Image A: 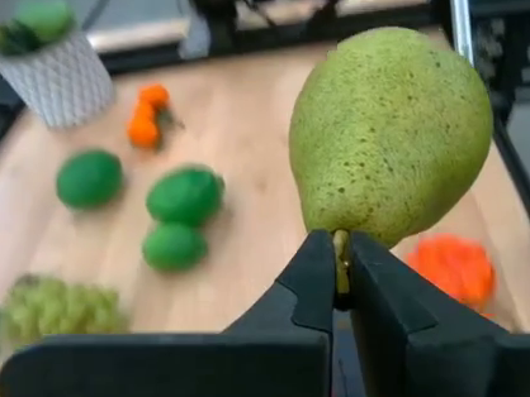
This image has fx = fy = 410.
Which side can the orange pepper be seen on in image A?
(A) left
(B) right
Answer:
B
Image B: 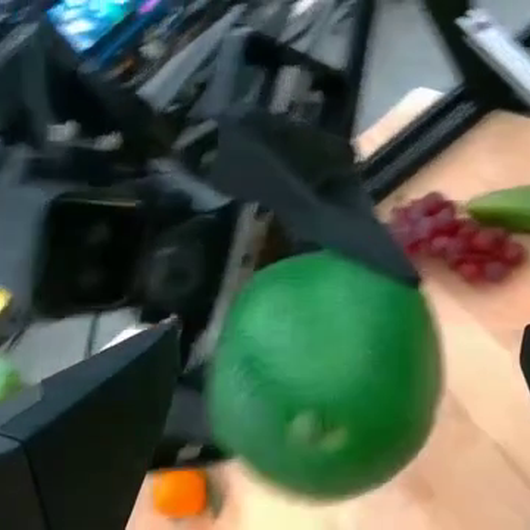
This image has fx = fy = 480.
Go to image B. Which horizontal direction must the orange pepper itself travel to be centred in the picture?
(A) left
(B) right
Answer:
B
